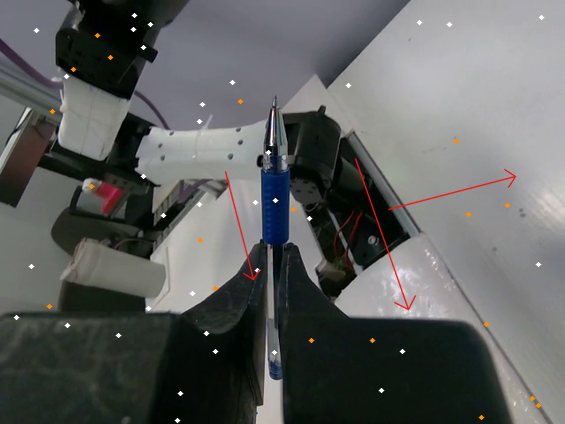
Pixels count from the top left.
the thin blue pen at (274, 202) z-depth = 12.5 cm
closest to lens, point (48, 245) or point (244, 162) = point (244, 162)
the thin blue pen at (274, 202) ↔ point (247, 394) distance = 7.0 cm
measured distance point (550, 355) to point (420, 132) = 26.9 cm
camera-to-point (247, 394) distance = 6.7 cm
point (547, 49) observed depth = 35.1 cm
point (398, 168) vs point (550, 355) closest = point (550, 355)
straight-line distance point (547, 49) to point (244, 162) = 33.5 cm
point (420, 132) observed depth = 42.8 cm
